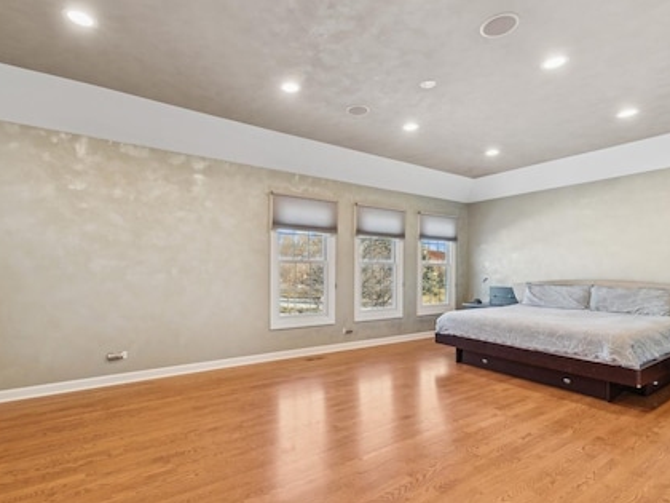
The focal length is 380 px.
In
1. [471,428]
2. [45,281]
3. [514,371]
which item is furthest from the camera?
[514,371]

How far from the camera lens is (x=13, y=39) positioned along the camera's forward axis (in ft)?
8.93

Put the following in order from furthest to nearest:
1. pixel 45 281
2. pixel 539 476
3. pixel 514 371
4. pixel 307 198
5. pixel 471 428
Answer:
pixel 307 198, pixel 514 371, pixel 45 281, pixel 471 428, pixel 539 476

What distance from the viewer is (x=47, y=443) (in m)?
2.50

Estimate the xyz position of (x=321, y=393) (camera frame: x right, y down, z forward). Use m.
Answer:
(-0.13, 1.37, 3.59)

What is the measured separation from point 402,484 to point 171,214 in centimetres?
353

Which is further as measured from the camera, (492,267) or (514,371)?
(492,267)

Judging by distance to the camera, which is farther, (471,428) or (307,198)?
(307,198)

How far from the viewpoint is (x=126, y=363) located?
3892 millimetres

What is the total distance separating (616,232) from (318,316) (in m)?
4.26

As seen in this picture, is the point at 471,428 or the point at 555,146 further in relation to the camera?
the point at 555,146

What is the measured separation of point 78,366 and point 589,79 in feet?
17.3

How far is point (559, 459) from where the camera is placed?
239 centimetres

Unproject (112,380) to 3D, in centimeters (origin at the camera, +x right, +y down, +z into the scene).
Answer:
(-228, 133, 378)

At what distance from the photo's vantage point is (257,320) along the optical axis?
4795 millimetres

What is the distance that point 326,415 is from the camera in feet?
9.98

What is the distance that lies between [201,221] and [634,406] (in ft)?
15.3

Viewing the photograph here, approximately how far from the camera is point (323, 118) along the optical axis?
4.14m

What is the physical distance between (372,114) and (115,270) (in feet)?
10.1

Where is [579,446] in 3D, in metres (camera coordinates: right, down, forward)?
(1.67, 1.34, 2.57)

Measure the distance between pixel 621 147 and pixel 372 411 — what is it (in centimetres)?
457

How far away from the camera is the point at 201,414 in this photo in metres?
3.05

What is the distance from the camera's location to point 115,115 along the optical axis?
369cm
